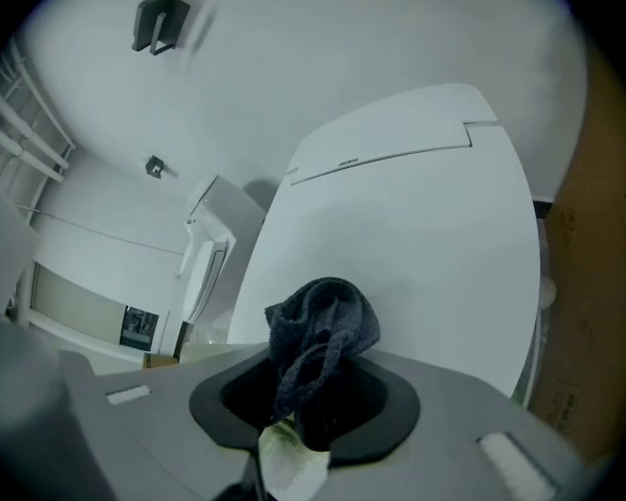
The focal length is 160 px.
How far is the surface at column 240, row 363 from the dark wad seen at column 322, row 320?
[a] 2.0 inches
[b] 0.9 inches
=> [a] 2.0 inches
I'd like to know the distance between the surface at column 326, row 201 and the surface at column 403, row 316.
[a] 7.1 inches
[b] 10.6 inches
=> [a] 7.1 inches
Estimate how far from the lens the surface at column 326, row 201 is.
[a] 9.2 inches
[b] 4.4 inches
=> [a] 9.2 inches
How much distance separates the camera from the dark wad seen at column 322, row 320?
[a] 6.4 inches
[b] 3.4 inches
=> [b] 3.4 inches
